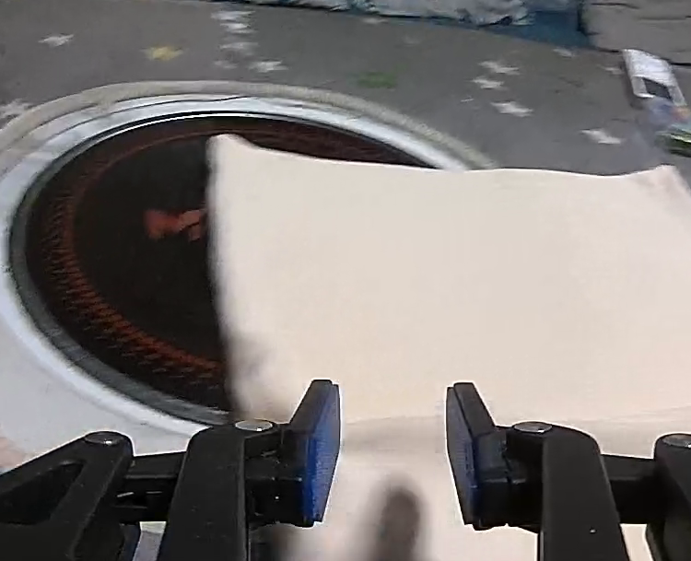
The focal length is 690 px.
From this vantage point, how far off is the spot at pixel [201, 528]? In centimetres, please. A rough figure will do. It's about 8 cm away.
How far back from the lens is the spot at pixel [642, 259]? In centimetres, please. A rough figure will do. About 32 cm.
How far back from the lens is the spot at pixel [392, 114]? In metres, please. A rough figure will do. Close to 0.43 m.
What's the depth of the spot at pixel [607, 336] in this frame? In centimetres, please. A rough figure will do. The spot at pixel [607, 336] sits about 27 cm away.
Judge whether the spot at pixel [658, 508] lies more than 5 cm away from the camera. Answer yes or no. yes
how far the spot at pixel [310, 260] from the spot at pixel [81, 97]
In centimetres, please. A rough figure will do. Estimated: 20 cm.
